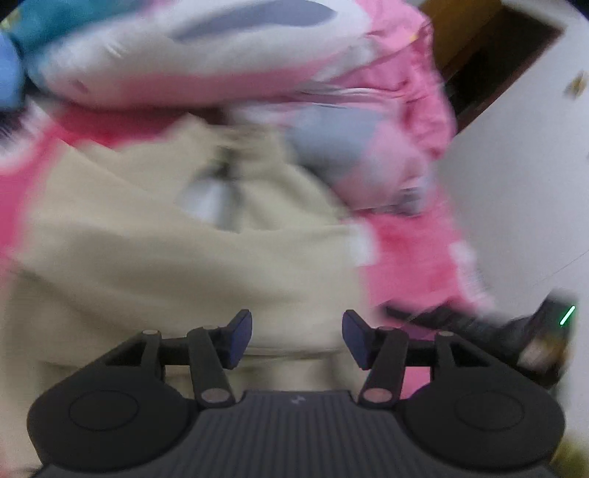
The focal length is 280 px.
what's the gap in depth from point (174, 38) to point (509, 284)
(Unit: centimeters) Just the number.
86.5
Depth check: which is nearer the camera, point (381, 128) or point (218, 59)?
point (218, 59)
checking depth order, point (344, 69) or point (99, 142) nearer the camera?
point (99, 142)
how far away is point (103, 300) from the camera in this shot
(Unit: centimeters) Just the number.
20.7
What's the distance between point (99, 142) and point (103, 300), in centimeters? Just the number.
27.4
